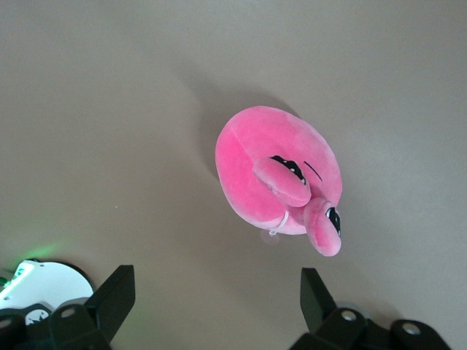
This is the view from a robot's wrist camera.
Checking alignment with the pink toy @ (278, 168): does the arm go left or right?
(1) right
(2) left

(1) right

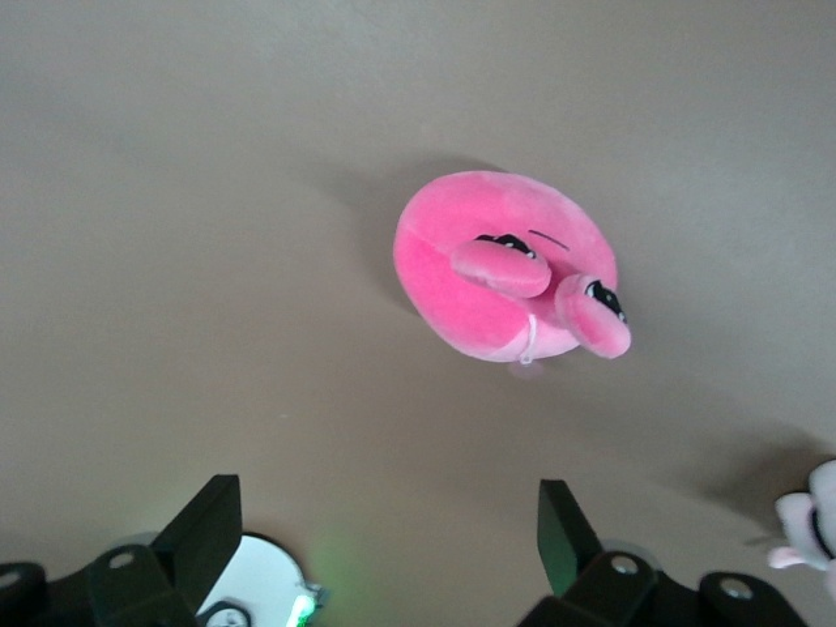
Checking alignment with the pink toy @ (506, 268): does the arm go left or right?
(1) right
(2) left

(1) right

